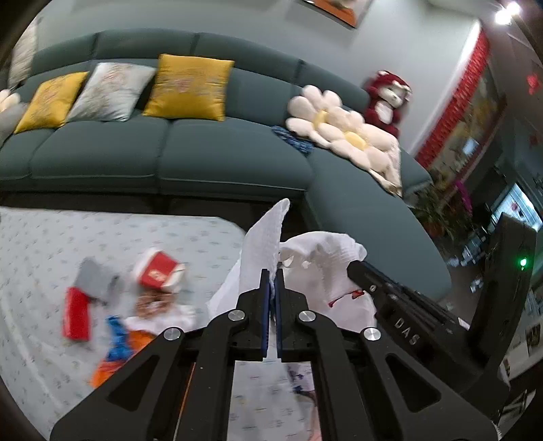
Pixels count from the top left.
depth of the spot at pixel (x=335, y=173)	101 cm
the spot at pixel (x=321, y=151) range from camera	115 cm
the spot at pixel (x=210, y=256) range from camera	42 cm
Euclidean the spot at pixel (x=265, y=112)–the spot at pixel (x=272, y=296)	128 cm
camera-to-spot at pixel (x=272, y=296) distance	11 cm
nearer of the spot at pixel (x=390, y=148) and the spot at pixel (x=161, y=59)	The spot at pixel (x=161, y=59)
